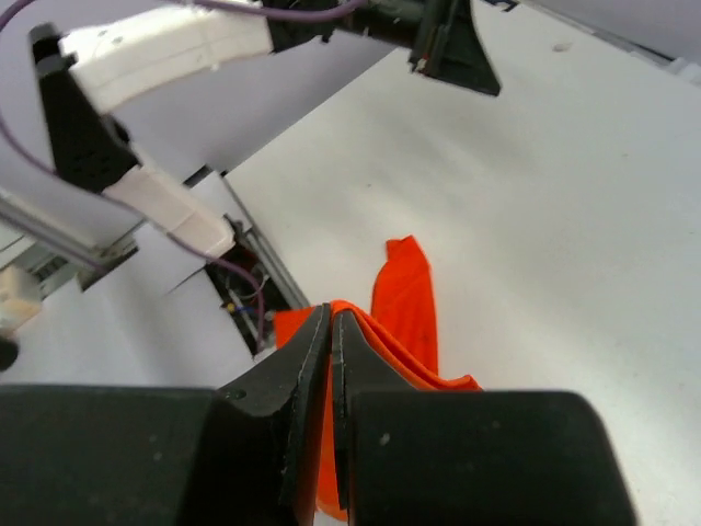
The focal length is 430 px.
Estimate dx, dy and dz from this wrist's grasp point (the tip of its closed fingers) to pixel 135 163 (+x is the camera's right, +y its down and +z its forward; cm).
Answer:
(-22.9, -13.2, 31.6)

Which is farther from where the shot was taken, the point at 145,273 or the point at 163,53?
the point at 145,273

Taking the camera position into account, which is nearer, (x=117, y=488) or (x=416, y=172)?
(x=117, y=488)

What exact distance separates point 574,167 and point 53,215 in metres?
0.919

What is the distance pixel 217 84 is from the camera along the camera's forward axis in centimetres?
80.5

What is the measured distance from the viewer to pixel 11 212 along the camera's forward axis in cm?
71.4

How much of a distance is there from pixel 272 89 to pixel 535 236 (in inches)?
23.13

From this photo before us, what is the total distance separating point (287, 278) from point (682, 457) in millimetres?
589

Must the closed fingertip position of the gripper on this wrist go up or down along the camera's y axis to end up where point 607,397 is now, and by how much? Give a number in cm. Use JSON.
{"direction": "down", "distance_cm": 14.2}

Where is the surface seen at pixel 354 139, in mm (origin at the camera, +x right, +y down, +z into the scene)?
(7, -253, 839)

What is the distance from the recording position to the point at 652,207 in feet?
2.002

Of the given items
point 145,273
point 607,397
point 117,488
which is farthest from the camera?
point 145,273

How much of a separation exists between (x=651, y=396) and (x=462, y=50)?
46.0 centimetres

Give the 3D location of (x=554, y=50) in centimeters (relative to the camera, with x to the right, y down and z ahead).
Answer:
(37.6, -40.3, 78.4)

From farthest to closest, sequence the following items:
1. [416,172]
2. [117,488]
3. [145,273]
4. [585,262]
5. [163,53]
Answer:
[145,273], [416,172], [585,262], [163,53], [117,488]

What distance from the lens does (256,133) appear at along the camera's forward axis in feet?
3.046

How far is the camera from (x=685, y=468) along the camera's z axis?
18.78 inches

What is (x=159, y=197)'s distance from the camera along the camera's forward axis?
1.693 ft

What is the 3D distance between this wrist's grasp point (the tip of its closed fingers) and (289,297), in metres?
0.582

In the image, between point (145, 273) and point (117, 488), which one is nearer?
point (117, 488)

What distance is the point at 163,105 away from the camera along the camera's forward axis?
776mm

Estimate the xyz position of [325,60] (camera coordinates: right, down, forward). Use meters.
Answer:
(-0.052, -0.435, 0.891)

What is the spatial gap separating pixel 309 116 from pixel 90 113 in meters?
0.560

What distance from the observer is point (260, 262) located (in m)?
0.750

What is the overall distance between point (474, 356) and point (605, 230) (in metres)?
0.265

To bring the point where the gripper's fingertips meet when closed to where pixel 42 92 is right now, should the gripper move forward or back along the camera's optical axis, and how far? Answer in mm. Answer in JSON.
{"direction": "forward", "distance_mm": 216}

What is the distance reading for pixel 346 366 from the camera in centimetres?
9.2
